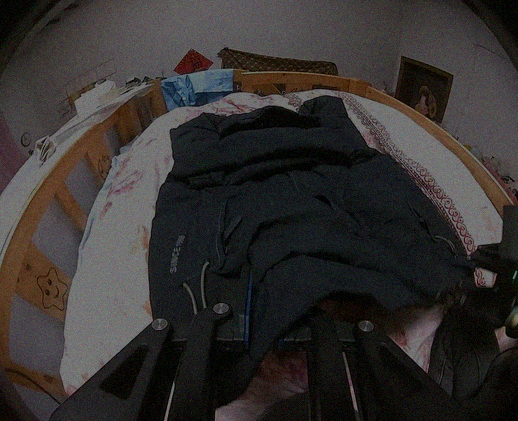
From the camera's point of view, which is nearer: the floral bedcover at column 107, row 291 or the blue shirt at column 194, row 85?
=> The floral bedcover
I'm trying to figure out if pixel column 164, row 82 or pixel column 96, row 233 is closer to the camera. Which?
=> Pixel column 96, row 233
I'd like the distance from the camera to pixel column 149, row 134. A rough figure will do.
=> 50 centimetres
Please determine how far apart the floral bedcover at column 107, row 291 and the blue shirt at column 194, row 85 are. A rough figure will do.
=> 112 centimetres
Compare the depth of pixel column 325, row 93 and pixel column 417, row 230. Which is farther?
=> Pixel column 325, row 93
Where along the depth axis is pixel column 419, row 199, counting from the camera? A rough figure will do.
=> 26 centimetres
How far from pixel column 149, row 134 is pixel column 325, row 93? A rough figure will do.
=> 59 centimetres
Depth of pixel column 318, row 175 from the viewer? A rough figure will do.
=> 34 centimetres
